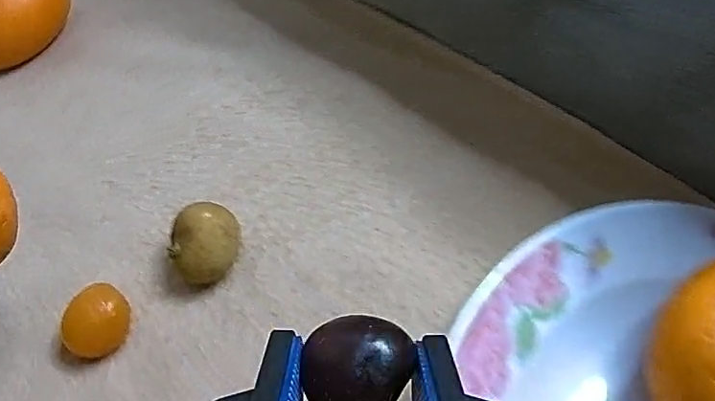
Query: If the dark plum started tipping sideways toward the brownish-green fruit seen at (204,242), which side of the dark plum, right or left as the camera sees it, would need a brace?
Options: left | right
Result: left
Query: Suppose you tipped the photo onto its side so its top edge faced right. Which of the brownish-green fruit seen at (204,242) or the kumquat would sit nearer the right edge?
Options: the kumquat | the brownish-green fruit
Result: the brownish-green fruit
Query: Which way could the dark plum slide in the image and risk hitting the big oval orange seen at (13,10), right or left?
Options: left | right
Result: left
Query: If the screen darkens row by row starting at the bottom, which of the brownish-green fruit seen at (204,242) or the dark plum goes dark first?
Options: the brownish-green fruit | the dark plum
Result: the dark plum
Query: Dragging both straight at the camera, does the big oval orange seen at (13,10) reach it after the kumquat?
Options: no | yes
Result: yes
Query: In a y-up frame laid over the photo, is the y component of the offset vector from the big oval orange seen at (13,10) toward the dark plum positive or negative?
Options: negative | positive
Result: negative
